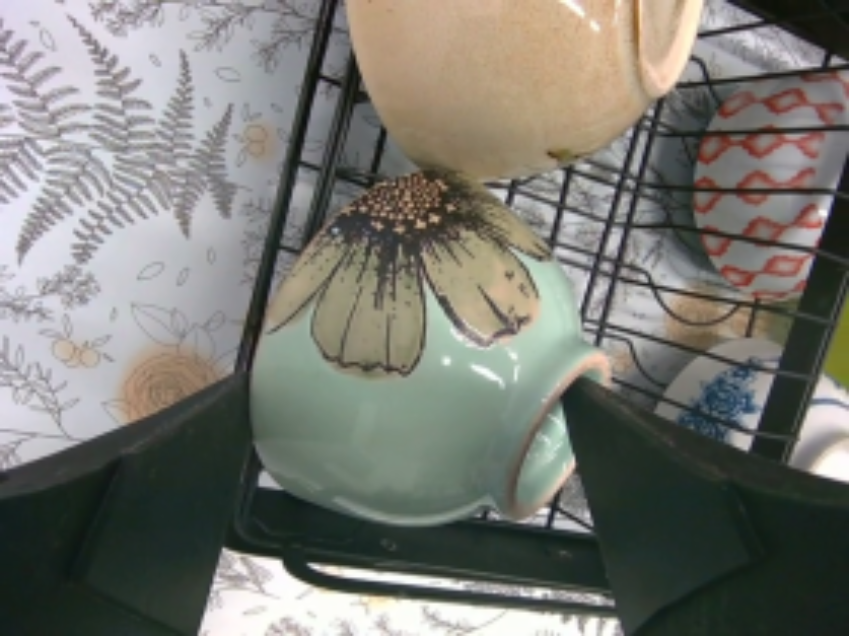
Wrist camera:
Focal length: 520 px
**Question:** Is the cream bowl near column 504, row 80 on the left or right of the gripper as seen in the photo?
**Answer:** Right

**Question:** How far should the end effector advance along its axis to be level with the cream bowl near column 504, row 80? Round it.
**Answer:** 0.04m

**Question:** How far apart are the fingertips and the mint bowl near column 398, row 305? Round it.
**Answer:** 0.04m

